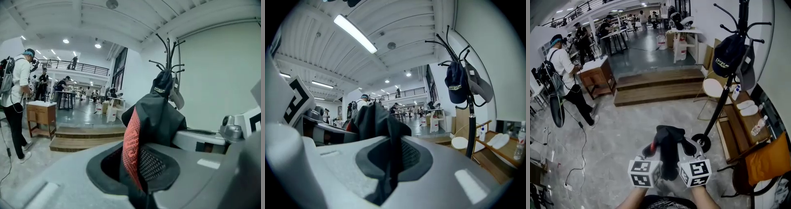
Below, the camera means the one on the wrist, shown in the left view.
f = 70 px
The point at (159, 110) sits 10 cm from the camera.
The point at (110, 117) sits 224 cm from the camera.
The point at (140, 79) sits 209 cm from the camera.
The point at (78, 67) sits 495 cm from the camera.
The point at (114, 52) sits 506 cm from the camera.
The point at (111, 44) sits 459 cm from the camera.
